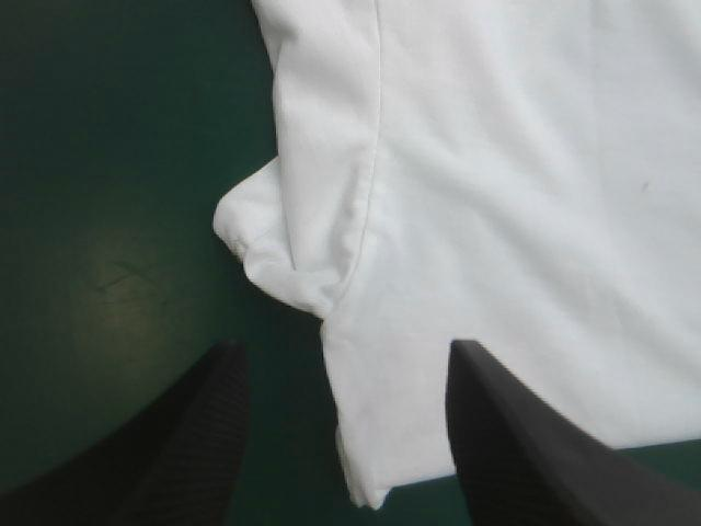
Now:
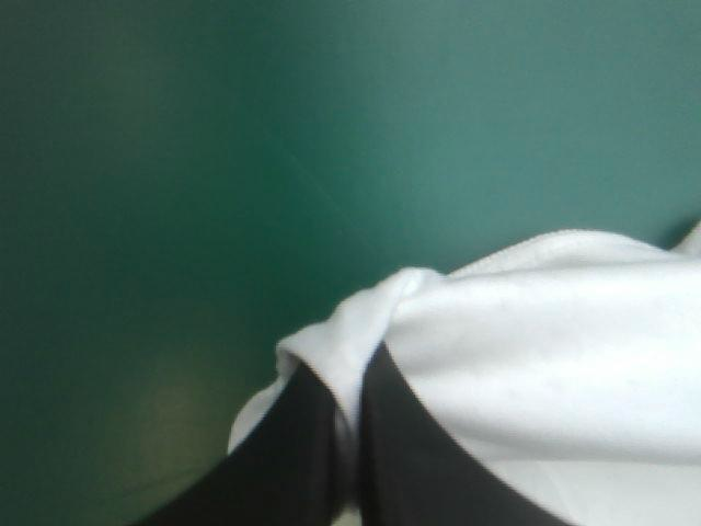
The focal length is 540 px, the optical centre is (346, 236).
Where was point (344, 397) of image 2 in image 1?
moved
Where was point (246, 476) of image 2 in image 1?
on the gripper
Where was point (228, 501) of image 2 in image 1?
on the gripper
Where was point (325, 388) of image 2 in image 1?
on the gripper
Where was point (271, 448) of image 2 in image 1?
on the gripper
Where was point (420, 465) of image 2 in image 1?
on the gripper
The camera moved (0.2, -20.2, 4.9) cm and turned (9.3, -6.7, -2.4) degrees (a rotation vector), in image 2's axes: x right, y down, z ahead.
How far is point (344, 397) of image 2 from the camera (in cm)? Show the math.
Match in image 1: it moved, so can't triangulate
Estimated depth ≈ 9.6 cm
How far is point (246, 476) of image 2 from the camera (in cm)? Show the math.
Match in image 1: it moves with the camera, so can't triangulate
Estimated depth ≈ 6.8 cm
